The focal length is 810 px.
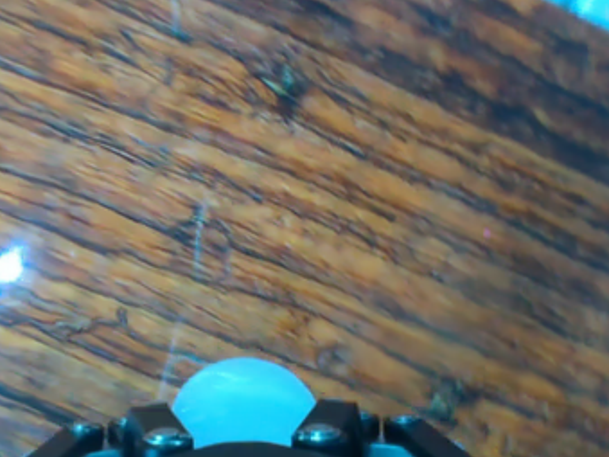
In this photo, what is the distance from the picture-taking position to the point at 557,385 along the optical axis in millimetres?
410

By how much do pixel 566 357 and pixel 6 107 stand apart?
284 millimetres

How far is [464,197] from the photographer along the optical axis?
36.5 cm

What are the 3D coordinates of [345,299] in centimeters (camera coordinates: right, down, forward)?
(1.9, 3.3, 38.4)

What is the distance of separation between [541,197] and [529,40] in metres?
0.071

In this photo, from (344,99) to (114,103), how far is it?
9.7 cm

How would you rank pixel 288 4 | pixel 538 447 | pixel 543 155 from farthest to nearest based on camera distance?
pixel 538 447 > pixel 543 155 > pixel 288 4

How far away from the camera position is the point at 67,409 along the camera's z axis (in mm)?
403

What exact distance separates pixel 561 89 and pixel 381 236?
9.9 centimetres

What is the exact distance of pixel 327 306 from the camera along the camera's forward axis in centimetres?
38.5

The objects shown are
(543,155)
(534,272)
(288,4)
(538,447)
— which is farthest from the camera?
(538,447)

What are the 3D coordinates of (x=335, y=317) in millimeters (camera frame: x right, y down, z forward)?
(14, 42, 388)

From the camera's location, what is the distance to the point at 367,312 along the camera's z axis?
0.387m

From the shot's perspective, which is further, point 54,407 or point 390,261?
point 54,407

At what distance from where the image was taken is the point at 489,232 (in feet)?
1.223

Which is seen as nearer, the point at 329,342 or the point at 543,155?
the point at 543,155

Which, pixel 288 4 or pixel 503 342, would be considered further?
pixel 503 342

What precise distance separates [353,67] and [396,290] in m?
0.109

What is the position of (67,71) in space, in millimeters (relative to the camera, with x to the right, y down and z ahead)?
(-98, -65, 329)

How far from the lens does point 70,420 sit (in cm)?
40.5

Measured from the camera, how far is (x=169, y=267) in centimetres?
37.2

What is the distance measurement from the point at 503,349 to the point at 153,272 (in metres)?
0.171

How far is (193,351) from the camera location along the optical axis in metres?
0.392
